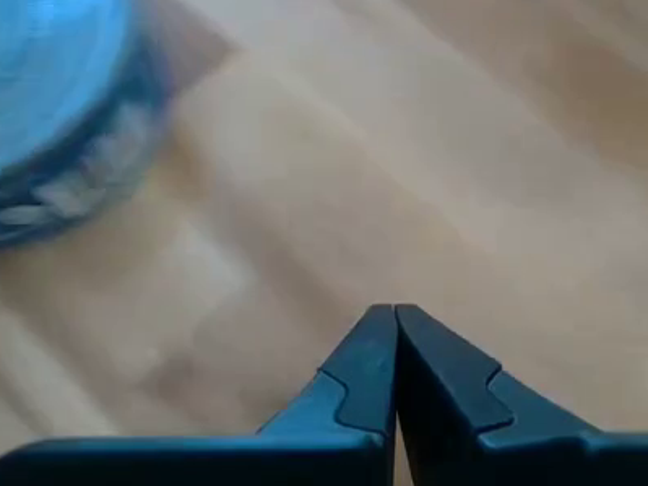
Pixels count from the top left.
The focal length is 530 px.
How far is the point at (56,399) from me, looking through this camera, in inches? 4.7in
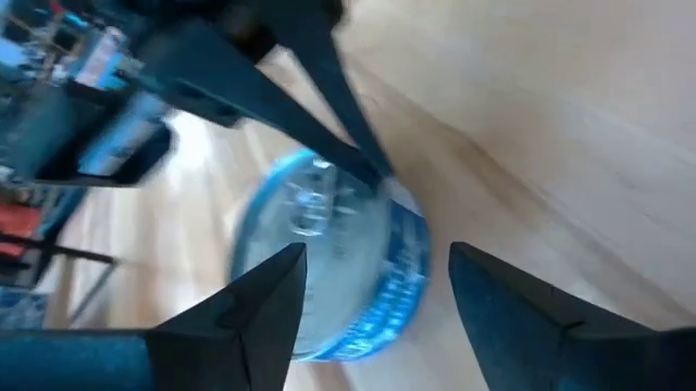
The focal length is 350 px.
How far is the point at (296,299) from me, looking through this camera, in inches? 3.6in
